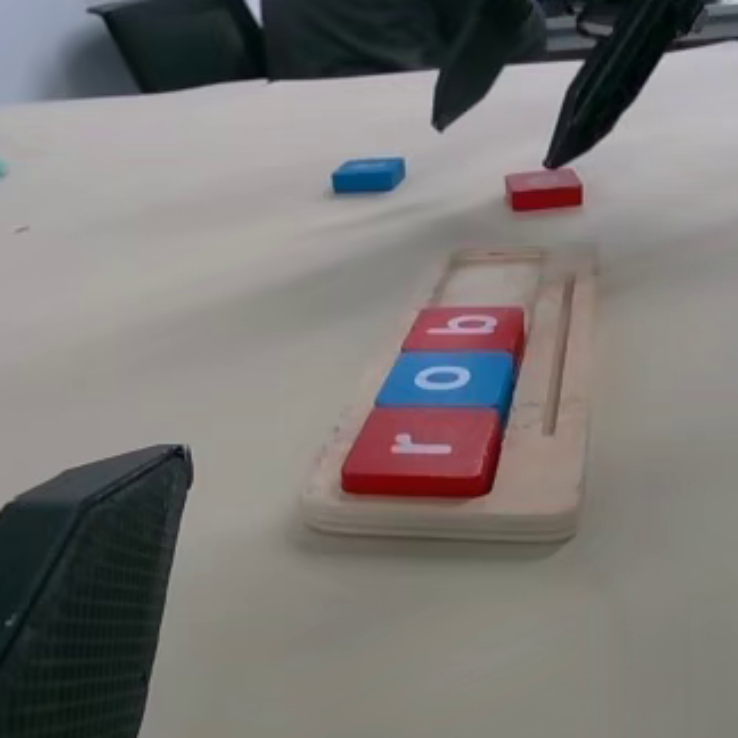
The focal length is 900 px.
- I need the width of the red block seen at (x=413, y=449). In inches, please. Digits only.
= 1.3
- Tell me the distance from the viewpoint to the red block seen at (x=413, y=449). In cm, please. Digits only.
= 19.9
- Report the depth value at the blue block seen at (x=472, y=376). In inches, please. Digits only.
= 9.0
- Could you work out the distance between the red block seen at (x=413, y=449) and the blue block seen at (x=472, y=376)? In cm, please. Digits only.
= 3.7
